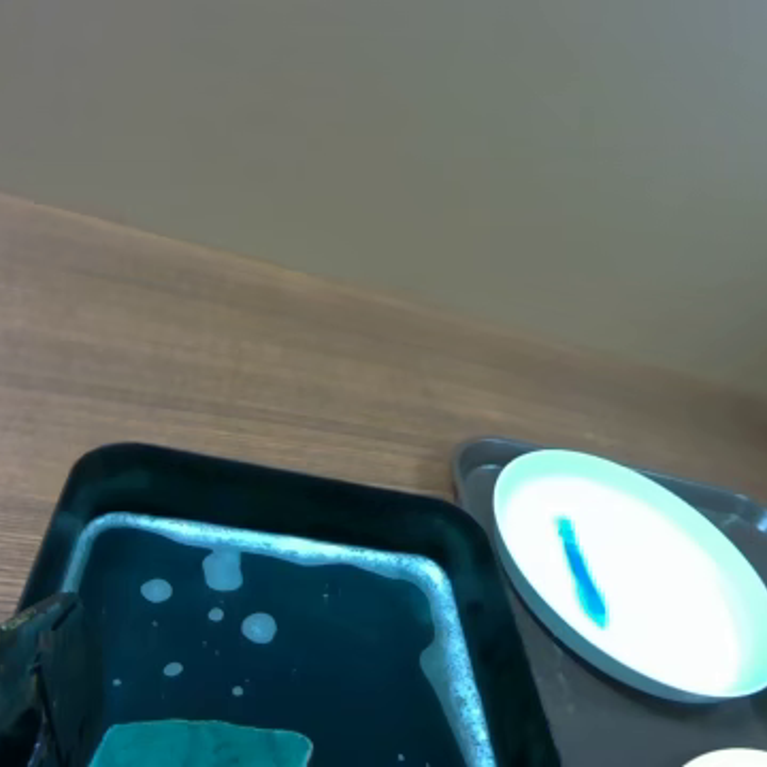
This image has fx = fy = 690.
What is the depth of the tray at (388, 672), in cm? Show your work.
Actual size: about 19.3 cm
Edges: (25, 590), (513, 627)
Size in pixels = sqrt((513 - 25)^2 + (627 - 590)^2) = 489 px
Depth = focal length * actual size / size in pixels = 690 * 19.3 / 489 = 27.2 cm
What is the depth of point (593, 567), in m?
0.412
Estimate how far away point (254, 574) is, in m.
0.310
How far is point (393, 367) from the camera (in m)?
0.532
